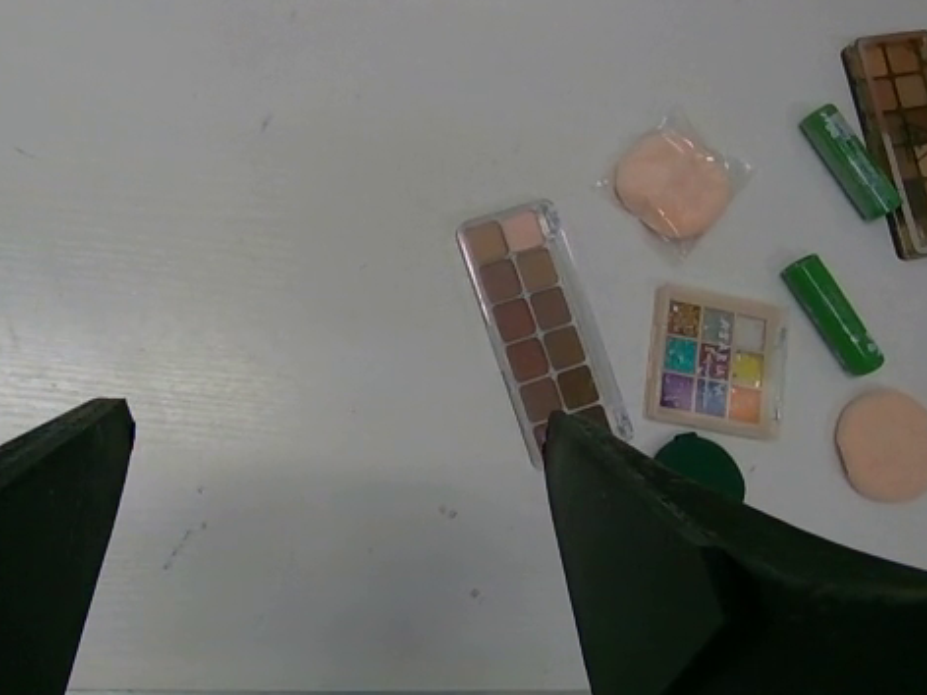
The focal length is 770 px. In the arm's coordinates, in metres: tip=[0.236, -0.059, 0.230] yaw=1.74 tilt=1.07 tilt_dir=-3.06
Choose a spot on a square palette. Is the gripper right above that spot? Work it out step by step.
Square palette: at (545, 338)
Going straight down, the gripper lands at: (275, 456)
Offset right in the image: about 0.133 m
Offset up in the image: about 0.059 m
Image right, in the arm's axes = (cos(yaw), sin(yaw)) = (cos(1.74), sin(1.74)) = (-0.168, 0.986)
Image up, in the arm's axes = (-sin(yaw), cos(yaw)) = (-0.986, -0.168)
Move = offset right * image right + offset up * image up = 0.133 * (-0.168, 0.986) + 0.059 * (-0.986, -0.168) = (-0.081, 0.121) m
Goal = tip + move = (0.236, -0.059) + (-0.081, 0.121) = (0.155, 0.062) m
Distance to move = sqrt((-0.081)^2 + 0.121^2) = 0.146 m
Lined up (within 0.02 m)? 0.146 >= 0.02, so no
